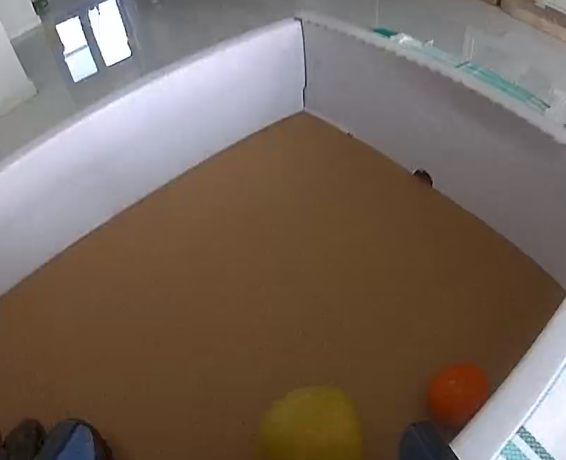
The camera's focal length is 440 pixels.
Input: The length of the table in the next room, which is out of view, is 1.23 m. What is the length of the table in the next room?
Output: The table in the next room is 1.23 m long.
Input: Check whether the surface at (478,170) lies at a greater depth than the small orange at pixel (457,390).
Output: Yes.
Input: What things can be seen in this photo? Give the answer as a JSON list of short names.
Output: ["cardboard box with white walls", "yellow round object", "orange round object", "dark gripper fingers", "shiny floor"]
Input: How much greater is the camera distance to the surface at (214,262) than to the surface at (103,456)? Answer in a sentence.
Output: Measured from the camera, the surface at (214,262) sits behind the surface at (103,456) by 95mm.
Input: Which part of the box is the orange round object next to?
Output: The orange round object is next to the white wall on the right side of the box.
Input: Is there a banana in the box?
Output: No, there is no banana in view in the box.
